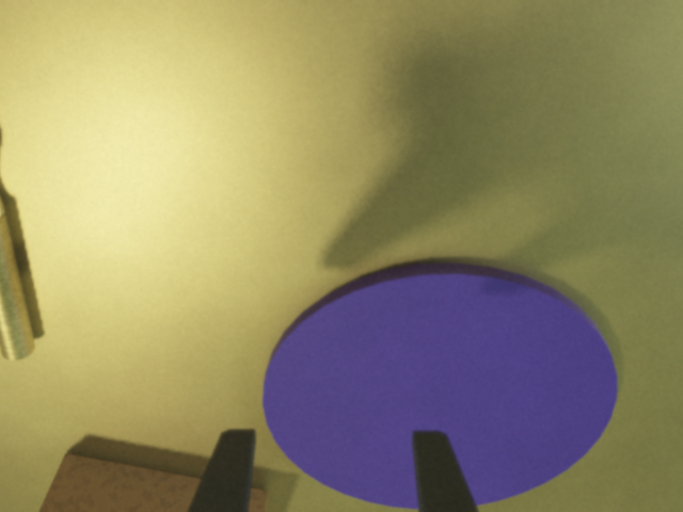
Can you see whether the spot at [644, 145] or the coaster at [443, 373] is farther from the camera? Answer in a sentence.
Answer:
Of the spot at [644, 145] and the coaster at [443, 373], the one farther from the camera is the coaster at [443, 373].
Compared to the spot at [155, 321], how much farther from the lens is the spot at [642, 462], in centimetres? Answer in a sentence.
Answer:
The additional distance from the camera to the spot at [642, 462], beyond the spot at [155, 321], is 2.7 cm.
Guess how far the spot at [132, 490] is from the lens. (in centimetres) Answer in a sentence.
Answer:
The estimated depth of the spot at [132, 490] from the camera is 18.2 cm.
